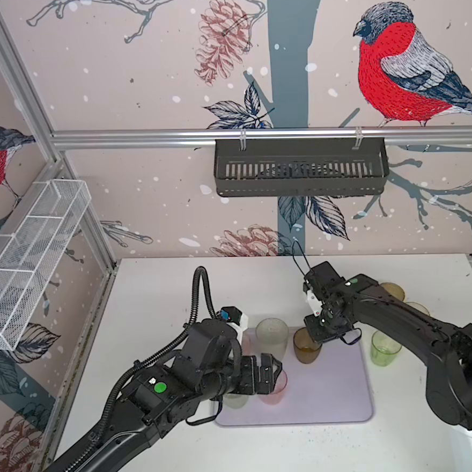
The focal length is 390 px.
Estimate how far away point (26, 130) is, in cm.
88.6
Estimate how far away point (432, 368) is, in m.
0.55
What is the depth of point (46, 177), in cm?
91.8
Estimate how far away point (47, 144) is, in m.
0.93
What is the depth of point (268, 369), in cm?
64.8
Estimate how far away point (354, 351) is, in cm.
100.8
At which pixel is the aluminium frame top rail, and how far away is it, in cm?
(58, 133), 93.7 cm
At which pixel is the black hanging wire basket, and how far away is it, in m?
(241, 170), 0.947 m
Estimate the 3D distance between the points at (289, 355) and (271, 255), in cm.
38.4
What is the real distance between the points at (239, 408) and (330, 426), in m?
0.21
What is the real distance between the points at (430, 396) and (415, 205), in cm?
71.5
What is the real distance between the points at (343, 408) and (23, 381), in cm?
72.3
